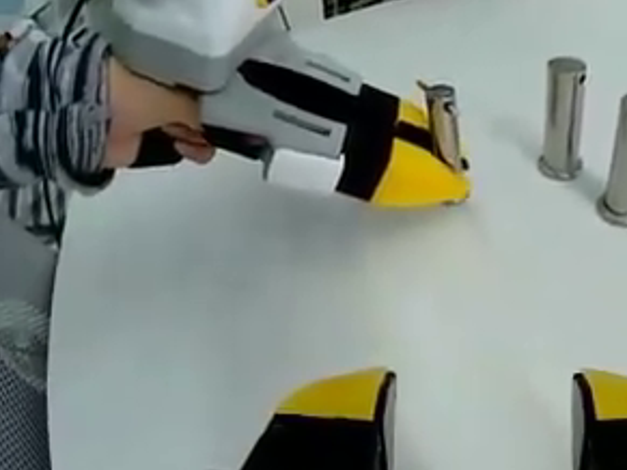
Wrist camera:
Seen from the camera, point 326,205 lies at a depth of 25.3 centimetres.
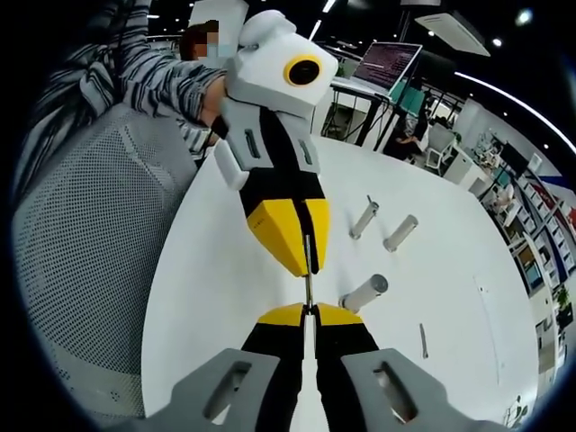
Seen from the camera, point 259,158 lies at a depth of 11.1 centimetres.
